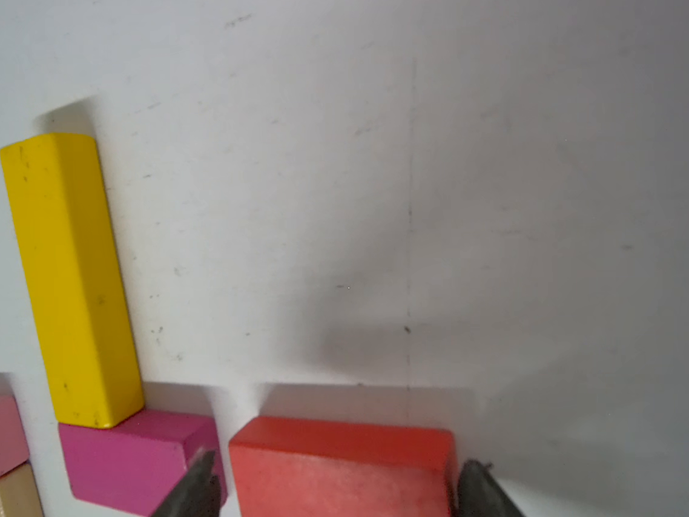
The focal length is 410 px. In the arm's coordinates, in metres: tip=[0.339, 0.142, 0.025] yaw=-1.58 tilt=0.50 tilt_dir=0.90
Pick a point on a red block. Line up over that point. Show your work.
Red block: pixel (345, 493)
Going straight down, the gripper lands at: (351, 477)
Error right in the image: about -0.002 m
Error up in the image: about -0.005 m
Image right, in the arm's axes = (cos(yaw), sin(yaw)) = (cos(-1.58), sin(-1.58)) = (-0.009, -1.000)
Image up, in the arm's axes = (-sin(yaw), cos(yaw)) = (1.000, -0.009)
Move = error right * image right + error up * image up = -0.002 * (-0.009, -1.000) + (-0.005) * (1.000, -0.009) = (-0.005, 0.002) m
New position = tip + move = (0.339, 0.142) + (-0.005, 0.002) = (0.334, 0.144) m
Length of the move = sqrt((-0.005)^2 + 0.002^2) = 0.005 m
Lined up before the move (within 0.02 m)? 0.005 < 0.02, so yes
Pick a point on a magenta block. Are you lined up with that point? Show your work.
Magenta block: pixel (126, 469)
Going straight down, the gripper lands at: (351, 477)
Error right in the image: about -0.080 m
Error up in the image: about -0.024 m
Image right, in the arm's axes = (cos(yaw), sin(yaw)) = (cos(-1.58), sin(-1.58)) = (-0.009, -1.000)
Image up, in the arm's axes = (-sin(yaw), cos(yaw)) = (1.000, -0.009)
Move = error right * image right + error up * image up = -0.080 * (-0.009, -1.000) + (-0.024) * (1.000, -0.009) = (-0.023, 0.080) m
New position = tip + move = (0.339, 0.142) + (-0.023, 0.080) = (0.316, 0.222) m
Length of the move = sqrt((-0.023)^2 + 0.080^2) = 0.083 m
Lined up (within 0.02 m)? 0.083 >= 0.02, so no
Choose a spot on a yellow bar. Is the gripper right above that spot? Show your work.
Yellow bar: pixel (71, 281)
Going straight down, the gripper lands at: (351, 477)
Error right in the image: about -0.096 m
Error up in the image: about 0.035 m
Image right, in the arm's axes = (cos(yaw), sin(yaw)) = (cos(-1.58), sin(-1.58)) = (-0.009, -1.000)
Image up, in the arm's axes = (-sin(yaw), cos(yaw)) = (1.000, -0.009)
Move = error right * image right + error up * image up = -0.096 * (-0.009, -1.000) + 0.035 * (1.000, -0.009) = (0.036, 0.096) m
New position = tip + move = (0.339, 0.142) + (0.036, 0.096) = (0.375, 0.238) m
Length of the move = sqrt(0.036^2 + 0.096^2) = 0.103 m
Lined up (within 0.02 m)? 0.103 >= 0.02, so no
